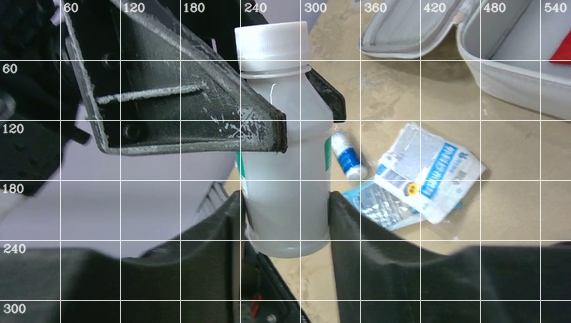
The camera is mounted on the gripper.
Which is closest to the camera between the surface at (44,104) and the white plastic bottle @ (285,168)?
The white plastic bottle @ (285,168)
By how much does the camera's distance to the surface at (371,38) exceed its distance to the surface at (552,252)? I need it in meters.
0.435 metres
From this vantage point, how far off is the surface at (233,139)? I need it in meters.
0.105 metres
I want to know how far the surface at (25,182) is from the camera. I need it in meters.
0.215 metres
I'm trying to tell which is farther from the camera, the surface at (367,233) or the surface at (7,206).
The surface at (7,206)
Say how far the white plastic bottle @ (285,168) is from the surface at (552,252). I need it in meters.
0.088 metres
